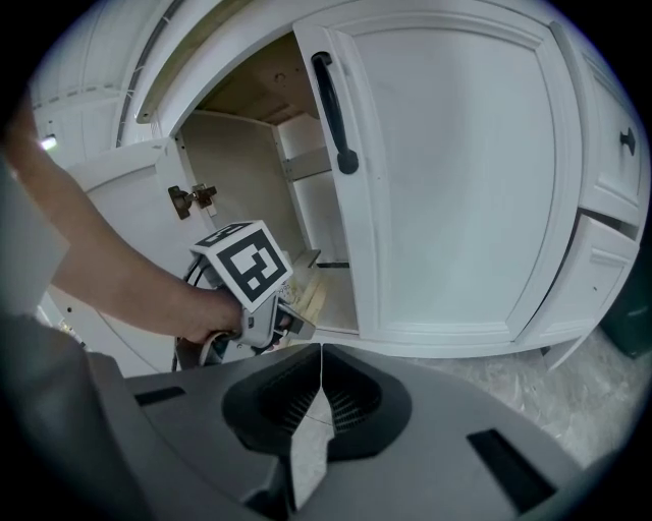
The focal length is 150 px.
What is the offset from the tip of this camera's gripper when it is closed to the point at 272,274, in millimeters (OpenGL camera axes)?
(-42, 45, -36)

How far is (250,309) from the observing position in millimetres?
122

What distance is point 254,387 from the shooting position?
0.050m

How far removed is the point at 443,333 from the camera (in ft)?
0.632

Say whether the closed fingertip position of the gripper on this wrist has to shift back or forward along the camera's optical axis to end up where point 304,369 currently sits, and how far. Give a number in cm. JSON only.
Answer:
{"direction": "back", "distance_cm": 2.8}

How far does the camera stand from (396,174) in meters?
0.117

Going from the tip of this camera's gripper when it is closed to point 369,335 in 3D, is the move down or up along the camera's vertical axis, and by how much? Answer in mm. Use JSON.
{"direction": "down", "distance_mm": 68}

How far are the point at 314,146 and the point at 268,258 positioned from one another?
0.530m

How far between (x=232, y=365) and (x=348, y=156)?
168mm

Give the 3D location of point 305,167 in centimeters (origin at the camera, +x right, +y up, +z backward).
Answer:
(-7.0, 36.8, -51.6)

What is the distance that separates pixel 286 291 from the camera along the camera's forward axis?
1.044 feet

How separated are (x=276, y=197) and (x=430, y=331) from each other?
53.0cm

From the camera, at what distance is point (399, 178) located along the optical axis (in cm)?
11.8

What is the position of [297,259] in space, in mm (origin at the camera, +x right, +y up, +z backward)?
(-100, 23, -592)

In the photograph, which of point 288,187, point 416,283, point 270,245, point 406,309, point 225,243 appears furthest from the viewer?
point 288,187

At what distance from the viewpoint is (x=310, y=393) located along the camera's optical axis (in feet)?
0.274

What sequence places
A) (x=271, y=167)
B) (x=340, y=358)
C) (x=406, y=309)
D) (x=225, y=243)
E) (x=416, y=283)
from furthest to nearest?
(x=271, y=167), (x=406, y=309), (x=416, y=283), (x=225, y=243), (x=340, y=358)

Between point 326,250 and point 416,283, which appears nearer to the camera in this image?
point 416,283

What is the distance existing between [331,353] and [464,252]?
0.164 m

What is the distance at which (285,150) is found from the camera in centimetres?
48.6

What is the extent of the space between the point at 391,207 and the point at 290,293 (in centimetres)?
26.4

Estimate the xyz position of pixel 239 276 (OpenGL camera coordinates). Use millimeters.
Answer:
(-70, -9, -119)

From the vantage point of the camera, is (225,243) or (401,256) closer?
(225,243)

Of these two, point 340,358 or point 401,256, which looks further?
point 401,256

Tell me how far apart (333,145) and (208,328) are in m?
0.205

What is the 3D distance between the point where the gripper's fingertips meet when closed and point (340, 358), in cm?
3.4

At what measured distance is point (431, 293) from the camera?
16.9 cm
